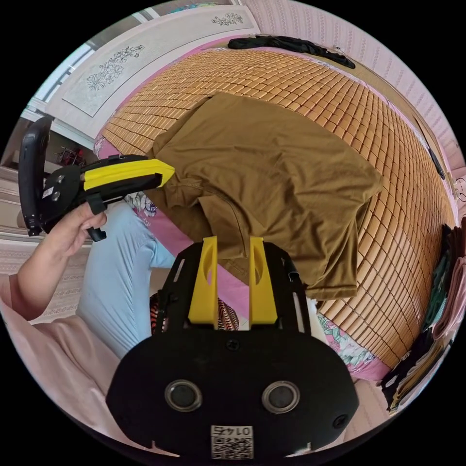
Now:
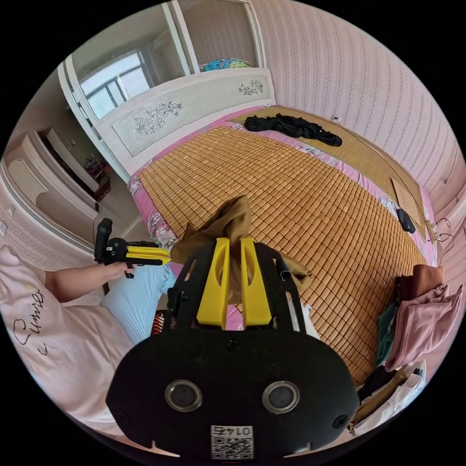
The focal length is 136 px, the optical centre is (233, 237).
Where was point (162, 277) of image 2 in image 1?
[146, 249]
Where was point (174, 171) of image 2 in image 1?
[141, 105]
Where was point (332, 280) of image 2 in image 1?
[405, 220]
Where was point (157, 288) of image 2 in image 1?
[141, 268]
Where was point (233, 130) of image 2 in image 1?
[214, 52]
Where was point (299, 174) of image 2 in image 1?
[322, 79]
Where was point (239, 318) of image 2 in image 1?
hidden
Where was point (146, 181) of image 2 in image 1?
[110, 133]
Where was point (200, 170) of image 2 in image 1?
[175, 89]
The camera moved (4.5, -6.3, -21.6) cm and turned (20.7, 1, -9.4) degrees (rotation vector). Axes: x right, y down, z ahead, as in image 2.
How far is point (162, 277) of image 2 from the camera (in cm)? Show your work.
Same point in image 1: (146, 249)
Lens distortion: too large to triangulate
Estimated depth ≈ 49.4 cm
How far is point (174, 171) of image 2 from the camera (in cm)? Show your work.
Same point in image 1: (141, 105)
Lens distortion: too large to triangulate
Estimated depth ≈ 70.4 cm
